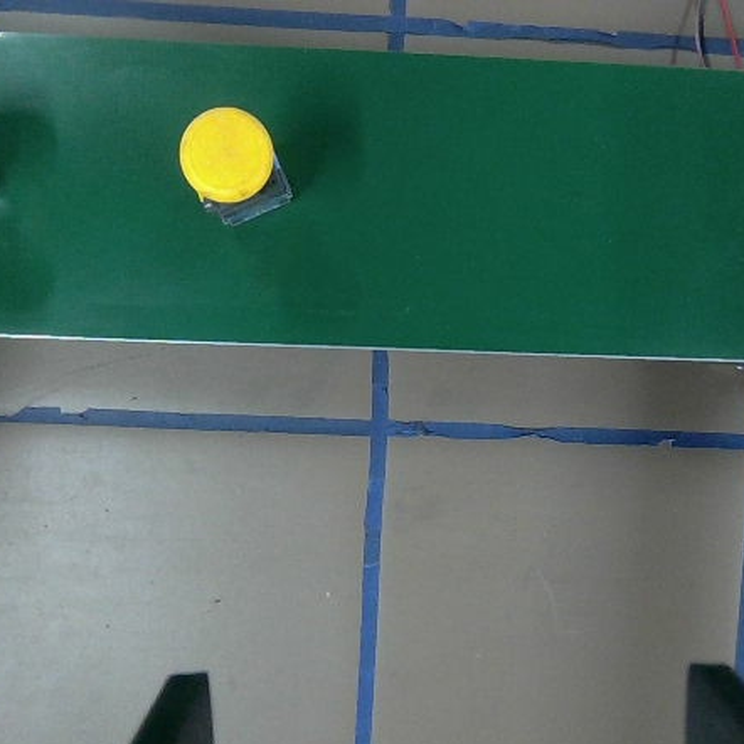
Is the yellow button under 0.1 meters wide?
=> Yes.
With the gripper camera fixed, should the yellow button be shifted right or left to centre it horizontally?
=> right
